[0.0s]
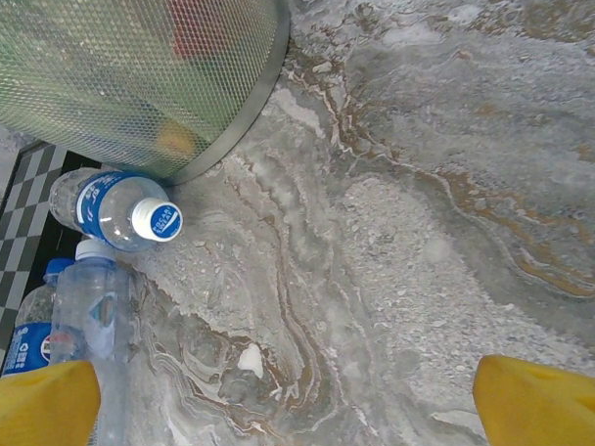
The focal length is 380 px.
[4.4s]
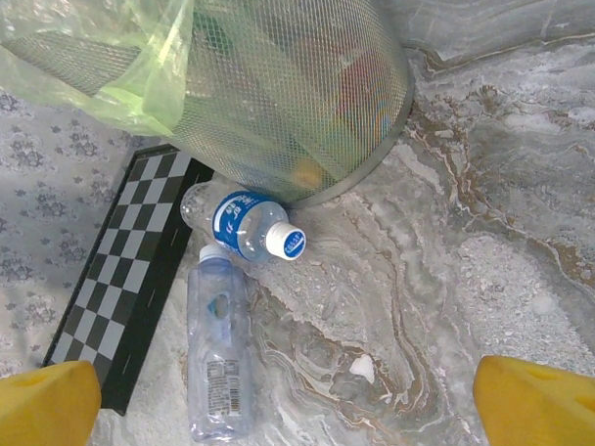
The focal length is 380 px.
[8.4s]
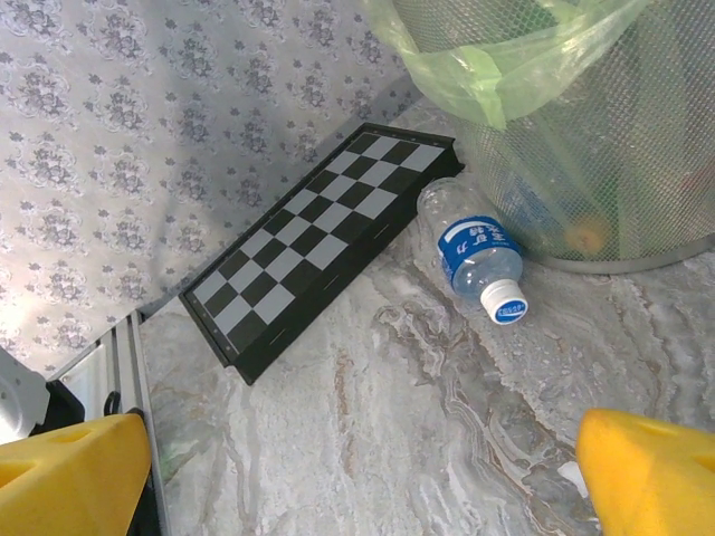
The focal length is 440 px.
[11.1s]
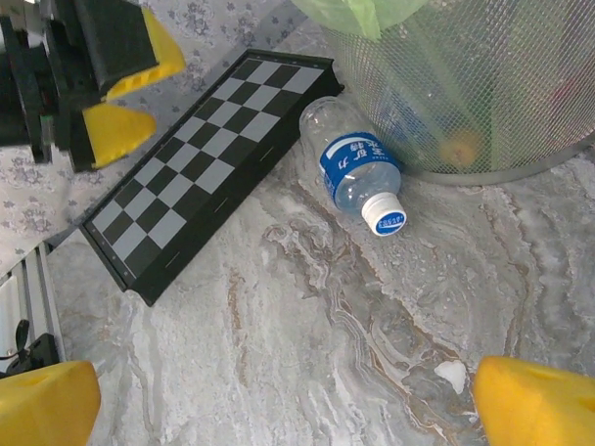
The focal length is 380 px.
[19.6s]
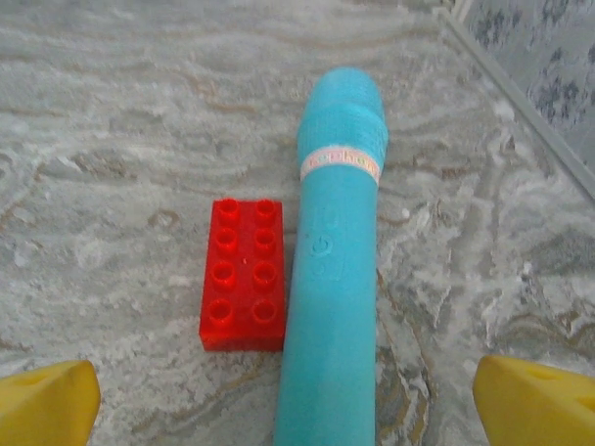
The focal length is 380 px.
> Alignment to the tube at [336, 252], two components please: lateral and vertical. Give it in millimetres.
Right: 19 millimetres / up: 5 millimetres.
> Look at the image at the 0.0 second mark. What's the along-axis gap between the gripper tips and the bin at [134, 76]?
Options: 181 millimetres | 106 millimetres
181 millimetres
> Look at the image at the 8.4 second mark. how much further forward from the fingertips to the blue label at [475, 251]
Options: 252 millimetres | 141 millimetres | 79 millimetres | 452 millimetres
252 millimetres
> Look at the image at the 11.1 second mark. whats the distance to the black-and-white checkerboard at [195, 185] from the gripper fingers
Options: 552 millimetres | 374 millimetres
374 millimetres
